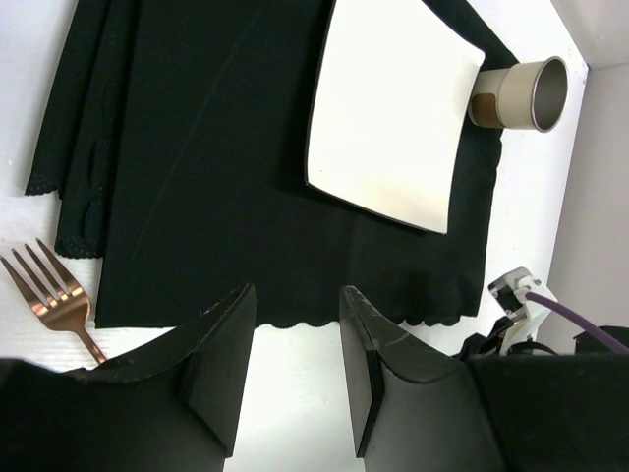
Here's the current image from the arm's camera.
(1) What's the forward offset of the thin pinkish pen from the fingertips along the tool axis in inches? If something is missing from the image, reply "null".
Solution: null
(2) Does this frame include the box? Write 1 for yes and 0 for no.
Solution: 0
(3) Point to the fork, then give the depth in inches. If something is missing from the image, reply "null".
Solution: [49, 289], 8.6 inches
